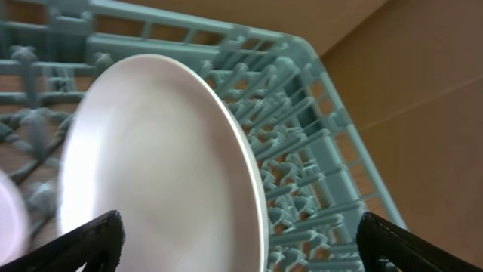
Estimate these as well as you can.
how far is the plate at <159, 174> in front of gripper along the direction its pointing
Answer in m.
roughly 0.060 m
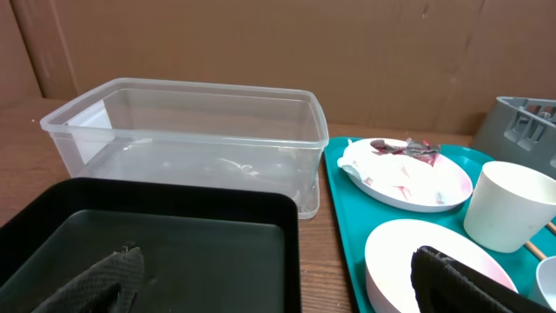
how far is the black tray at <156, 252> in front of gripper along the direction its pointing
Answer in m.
roughly 0.145 m
